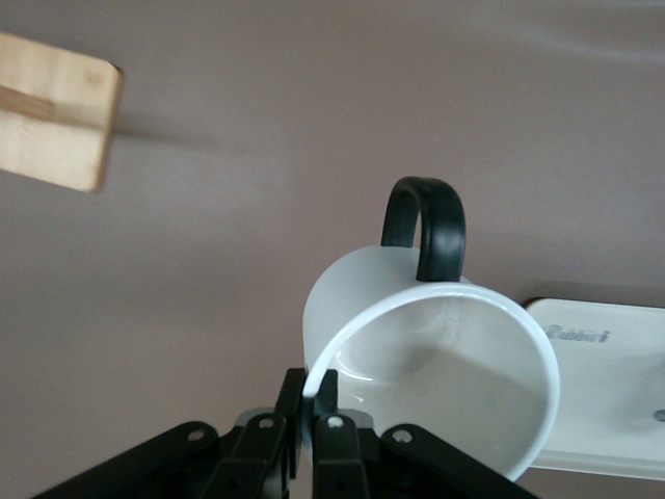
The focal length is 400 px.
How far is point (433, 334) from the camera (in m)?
0.219
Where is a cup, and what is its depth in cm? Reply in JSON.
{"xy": [436, 365], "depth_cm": 21.6}
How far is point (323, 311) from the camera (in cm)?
16.4
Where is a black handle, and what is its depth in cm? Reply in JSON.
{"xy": [424, 224], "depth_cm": 13.5}
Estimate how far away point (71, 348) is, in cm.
53.1
